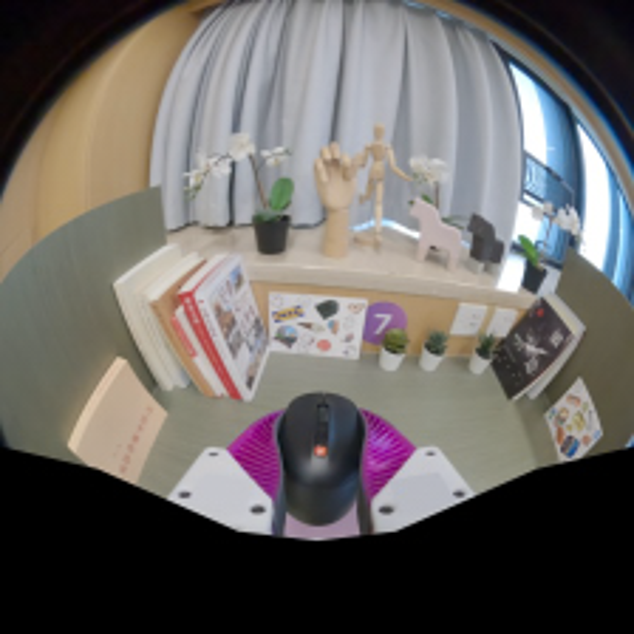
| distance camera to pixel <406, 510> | 57mm. |
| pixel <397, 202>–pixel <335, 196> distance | 466mm. |
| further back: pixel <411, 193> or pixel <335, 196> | Pixel <411, 193>. |
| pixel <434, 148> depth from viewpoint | 619mm. |
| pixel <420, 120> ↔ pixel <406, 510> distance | 959mm. |
